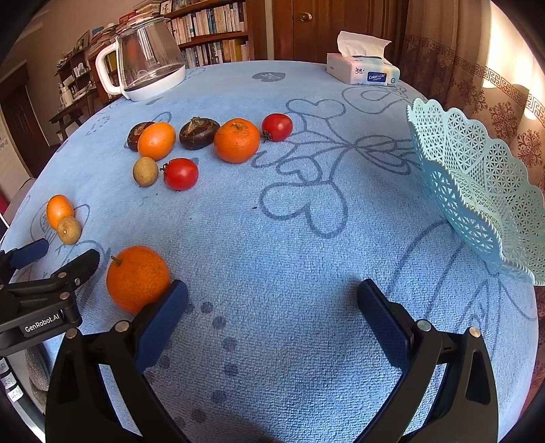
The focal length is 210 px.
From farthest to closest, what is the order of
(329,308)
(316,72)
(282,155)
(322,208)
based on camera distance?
(316,72) → (282,155) → (322,208) → (329,308)

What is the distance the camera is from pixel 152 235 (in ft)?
0.44

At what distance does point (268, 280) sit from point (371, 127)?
0.668 ft

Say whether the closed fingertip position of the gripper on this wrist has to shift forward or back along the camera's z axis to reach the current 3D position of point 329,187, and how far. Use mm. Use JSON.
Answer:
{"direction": "forward", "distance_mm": 21}

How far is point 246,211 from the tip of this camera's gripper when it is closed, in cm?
4.9

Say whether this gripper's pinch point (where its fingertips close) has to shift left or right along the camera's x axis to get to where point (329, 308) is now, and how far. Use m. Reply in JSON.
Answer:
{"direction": "right", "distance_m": 0.030}

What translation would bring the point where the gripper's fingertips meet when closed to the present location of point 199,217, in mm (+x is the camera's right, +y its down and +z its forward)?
(-50, -41, 11)

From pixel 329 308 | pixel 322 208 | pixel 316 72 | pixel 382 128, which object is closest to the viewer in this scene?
pixel 329 308

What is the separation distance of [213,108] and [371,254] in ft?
0.83

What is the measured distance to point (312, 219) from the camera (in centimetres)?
13.5

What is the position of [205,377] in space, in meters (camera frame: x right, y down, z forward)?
(-0.033, 0.077, 0.080)

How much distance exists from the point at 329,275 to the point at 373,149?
13.8 centimetres

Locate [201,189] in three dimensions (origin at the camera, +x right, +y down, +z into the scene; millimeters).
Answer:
(-54, -26, 157)

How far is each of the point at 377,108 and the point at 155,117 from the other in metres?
0.32

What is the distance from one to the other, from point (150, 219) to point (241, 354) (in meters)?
0.12

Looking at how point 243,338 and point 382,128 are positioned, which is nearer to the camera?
point 243,338

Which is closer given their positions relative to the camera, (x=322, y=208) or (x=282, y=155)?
(x=322, y=208)

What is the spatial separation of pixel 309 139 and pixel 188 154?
11.7 cm

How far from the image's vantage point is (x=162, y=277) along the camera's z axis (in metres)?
0.10

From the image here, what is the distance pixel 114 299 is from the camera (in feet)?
0.28

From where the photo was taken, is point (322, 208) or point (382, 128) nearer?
point (322, 208)

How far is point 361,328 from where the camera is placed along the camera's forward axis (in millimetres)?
94

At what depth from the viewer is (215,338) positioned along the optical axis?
0.09m

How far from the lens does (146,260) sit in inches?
3.75

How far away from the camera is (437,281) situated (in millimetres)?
102

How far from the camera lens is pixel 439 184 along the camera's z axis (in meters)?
0.10

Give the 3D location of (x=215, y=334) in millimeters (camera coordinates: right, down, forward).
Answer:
(-29, 58, 96)
